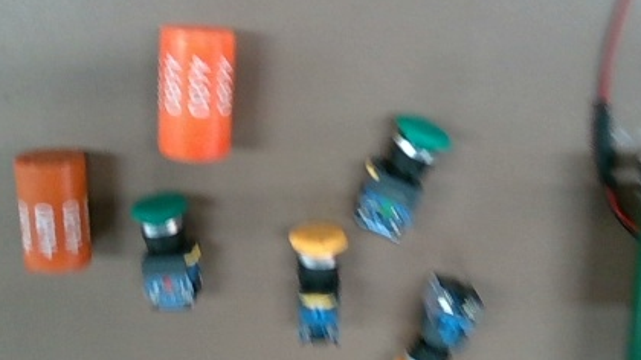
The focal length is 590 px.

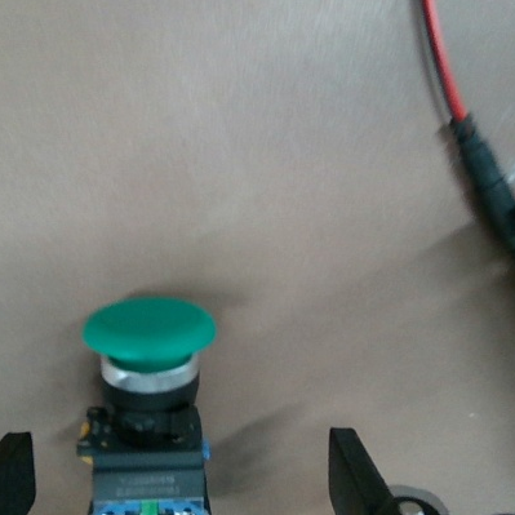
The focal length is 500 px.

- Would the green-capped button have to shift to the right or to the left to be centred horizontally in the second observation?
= right
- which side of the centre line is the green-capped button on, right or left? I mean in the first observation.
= left
